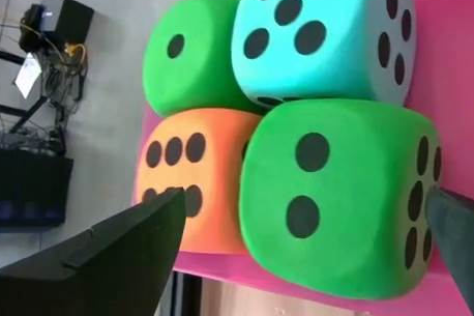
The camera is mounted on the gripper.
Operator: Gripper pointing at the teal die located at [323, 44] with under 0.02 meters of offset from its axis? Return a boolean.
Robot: false
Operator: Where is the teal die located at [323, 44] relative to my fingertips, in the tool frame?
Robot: The gripper should go 0.010 meters to the right, 0.045 meters up and 0.059 meters forward.
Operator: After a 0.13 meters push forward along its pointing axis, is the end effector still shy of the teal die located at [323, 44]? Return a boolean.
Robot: false
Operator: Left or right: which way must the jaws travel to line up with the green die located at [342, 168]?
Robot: Right, I think.
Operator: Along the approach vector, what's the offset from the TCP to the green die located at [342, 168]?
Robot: 0.024 meters more.
